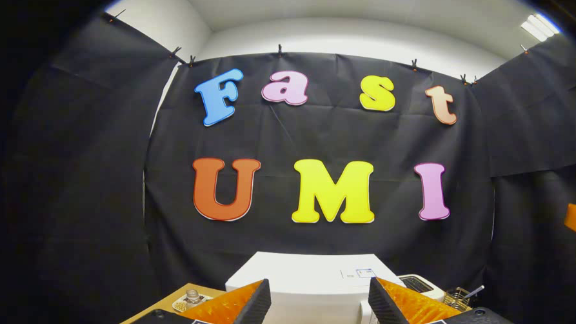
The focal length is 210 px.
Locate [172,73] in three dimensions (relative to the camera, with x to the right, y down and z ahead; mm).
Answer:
(-718, -626, 995)

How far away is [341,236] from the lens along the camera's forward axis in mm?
789

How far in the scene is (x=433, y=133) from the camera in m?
0.864

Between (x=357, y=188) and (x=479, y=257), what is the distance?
838 millimetres

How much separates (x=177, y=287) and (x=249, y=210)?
61.1cm

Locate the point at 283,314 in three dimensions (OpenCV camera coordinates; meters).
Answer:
(-0.029, 0.370, 0.334)

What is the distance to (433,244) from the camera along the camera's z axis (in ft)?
2.294

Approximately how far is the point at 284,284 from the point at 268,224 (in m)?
0.449

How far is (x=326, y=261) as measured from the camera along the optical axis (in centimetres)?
55.0

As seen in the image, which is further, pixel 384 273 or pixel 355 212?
pixel 355 212

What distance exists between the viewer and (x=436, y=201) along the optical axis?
0.748 m

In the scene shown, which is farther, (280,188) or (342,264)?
(280,188)

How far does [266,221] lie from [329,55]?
1061mm

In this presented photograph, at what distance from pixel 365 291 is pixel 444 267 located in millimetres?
717

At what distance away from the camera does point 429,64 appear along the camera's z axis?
1.010 meters

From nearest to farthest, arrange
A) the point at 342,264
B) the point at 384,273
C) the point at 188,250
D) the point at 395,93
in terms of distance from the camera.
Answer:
the point at 384,273 → the point at 342,264 → the point at 188,250 → the point at 395,93

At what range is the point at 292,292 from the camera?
34.3 cm

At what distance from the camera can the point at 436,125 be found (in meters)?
0.872

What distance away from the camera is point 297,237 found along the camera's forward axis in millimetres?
810

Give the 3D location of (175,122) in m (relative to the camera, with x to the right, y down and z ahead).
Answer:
(-0.585, -0.244, 0.941)

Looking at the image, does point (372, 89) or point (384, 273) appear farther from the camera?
point (372, 89)

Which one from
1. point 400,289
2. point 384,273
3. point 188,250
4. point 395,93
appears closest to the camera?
point 400,289

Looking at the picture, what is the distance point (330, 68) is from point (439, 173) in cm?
84.7
